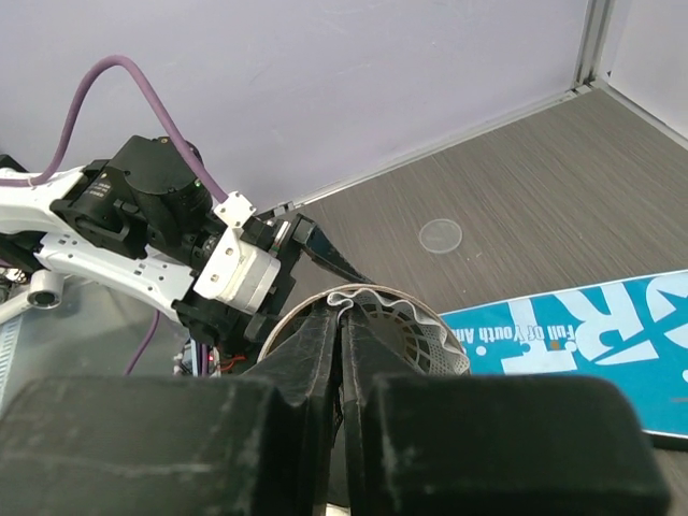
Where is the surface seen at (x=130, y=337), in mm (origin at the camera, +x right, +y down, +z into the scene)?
(-362, 134, 705)

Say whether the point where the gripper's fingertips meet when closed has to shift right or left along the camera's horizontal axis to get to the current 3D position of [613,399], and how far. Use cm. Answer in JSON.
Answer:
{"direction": "right", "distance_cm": 2.4}

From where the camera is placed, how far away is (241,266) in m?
0.28

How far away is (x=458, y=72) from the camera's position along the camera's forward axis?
75.8 cm

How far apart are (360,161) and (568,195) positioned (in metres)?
0.39

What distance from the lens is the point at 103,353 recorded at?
27.52 inches

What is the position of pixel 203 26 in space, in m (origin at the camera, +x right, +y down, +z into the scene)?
(-0.201, -0.328, 0.591)

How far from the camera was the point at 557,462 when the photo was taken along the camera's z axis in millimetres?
30

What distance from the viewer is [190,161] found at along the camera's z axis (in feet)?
0.94

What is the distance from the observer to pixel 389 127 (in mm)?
807

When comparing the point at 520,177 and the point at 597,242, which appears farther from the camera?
the point at 520,177

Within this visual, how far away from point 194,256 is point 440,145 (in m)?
0.57

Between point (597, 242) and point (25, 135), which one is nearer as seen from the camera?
point (597, 242)

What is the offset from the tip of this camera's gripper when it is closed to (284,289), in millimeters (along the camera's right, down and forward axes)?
(-52, 11, 229)

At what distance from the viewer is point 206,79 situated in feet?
2.12

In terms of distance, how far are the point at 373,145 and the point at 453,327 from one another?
0.43 metres

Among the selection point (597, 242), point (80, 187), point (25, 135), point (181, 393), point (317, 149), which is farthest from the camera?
point (317, 149)

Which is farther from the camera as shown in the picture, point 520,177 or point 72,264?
point 520,177

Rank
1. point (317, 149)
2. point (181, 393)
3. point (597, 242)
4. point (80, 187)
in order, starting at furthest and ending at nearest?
point (317, 149) → point (597, 242) → point (80, 187) → point (181, 393)

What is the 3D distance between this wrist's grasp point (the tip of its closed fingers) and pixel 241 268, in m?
0.14

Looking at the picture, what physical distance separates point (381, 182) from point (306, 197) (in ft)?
0.55

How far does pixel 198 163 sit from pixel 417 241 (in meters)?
0.44

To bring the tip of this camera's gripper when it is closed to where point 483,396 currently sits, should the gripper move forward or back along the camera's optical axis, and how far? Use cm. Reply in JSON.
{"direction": "back", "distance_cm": 11.6}

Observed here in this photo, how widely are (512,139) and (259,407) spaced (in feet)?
2.64

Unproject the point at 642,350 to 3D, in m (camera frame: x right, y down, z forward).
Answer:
(0.342, 0.108, 0.481)

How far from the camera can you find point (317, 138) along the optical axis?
0.78m

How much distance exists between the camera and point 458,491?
0.03 meters
